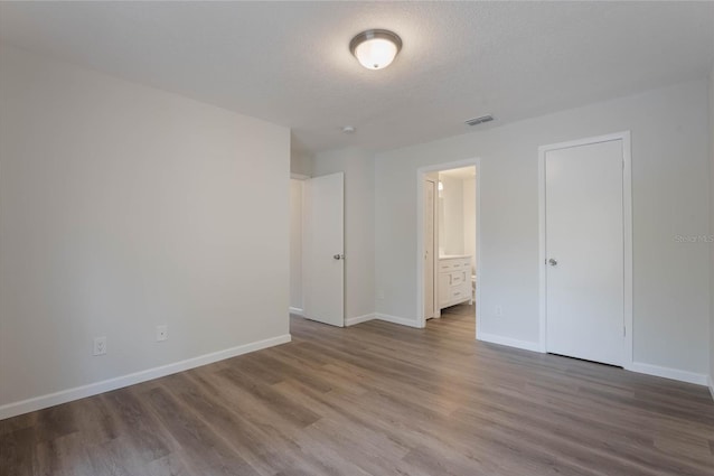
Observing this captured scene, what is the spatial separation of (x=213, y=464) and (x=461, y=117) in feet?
11.1

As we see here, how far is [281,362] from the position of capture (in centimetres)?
308

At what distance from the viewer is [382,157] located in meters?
4.78

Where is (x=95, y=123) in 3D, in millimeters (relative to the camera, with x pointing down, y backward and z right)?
(-854, -2472, -1954)

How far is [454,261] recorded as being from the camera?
5379 millimetres

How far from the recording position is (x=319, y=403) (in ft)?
7.52

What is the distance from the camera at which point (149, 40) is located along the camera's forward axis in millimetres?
2080

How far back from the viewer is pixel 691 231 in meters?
2.61

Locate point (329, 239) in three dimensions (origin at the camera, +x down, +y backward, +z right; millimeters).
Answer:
(15, -4519, -376)

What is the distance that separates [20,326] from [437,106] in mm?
3574

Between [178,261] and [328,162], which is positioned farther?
[328,162]

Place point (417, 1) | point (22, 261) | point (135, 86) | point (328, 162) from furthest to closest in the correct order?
point (328, 162)
point (135, 86)
point (22, 261)
point (417, 1)

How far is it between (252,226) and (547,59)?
2856 mm

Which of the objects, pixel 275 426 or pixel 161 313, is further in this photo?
pixel 161 313

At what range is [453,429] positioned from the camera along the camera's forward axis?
197 centimetres

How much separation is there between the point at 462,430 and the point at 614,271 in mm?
2132

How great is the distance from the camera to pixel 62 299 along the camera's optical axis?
2.31 m

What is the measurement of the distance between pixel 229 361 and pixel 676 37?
4.11 m

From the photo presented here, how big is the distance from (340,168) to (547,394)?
3379mm

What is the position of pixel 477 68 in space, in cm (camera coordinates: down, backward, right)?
(-123, -240, 87)

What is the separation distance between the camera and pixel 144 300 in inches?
106

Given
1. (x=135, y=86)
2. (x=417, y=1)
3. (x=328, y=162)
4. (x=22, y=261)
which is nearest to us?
(x=417, y=1)

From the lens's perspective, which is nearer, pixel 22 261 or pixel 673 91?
pixel 22 261
